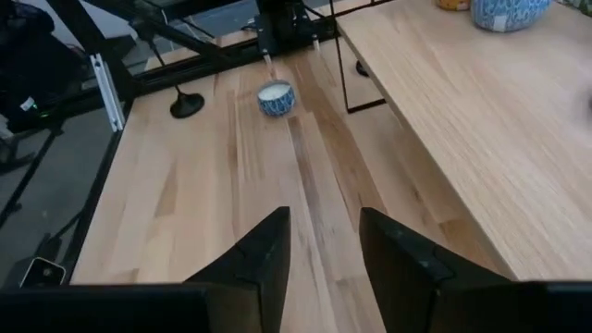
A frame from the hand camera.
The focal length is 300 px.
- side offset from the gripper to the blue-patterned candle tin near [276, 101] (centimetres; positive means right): -5.3
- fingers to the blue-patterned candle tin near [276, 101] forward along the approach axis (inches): 15.5
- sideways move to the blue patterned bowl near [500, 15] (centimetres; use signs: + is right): +16.5
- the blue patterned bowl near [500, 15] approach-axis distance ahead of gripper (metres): 0.199
